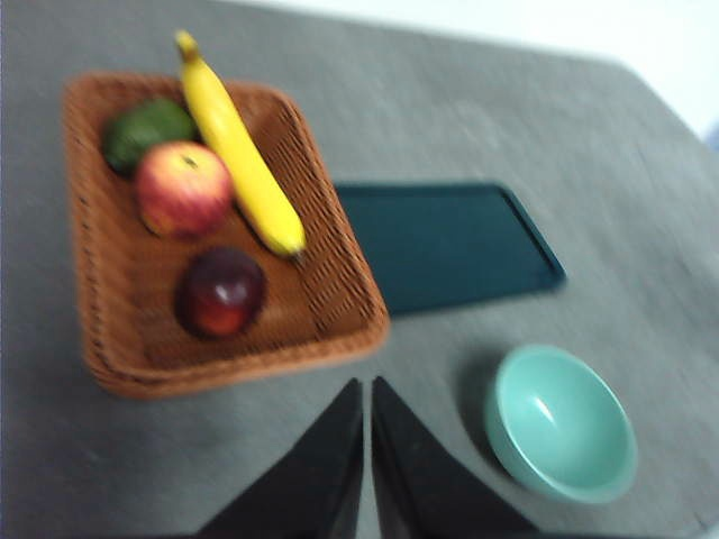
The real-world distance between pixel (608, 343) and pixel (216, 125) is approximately 17.6 in.
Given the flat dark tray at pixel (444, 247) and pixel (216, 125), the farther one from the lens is the flat dark tray at pixel (444, 247).
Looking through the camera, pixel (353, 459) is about 3.9 in away.
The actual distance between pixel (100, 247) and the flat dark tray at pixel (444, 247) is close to 12.8 in.
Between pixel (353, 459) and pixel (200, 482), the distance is 10.6 in.
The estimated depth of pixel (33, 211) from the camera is 15.5 in.
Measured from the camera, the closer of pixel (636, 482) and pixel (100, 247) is pixel (100, 247).
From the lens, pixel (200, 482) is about 12.9 in away.
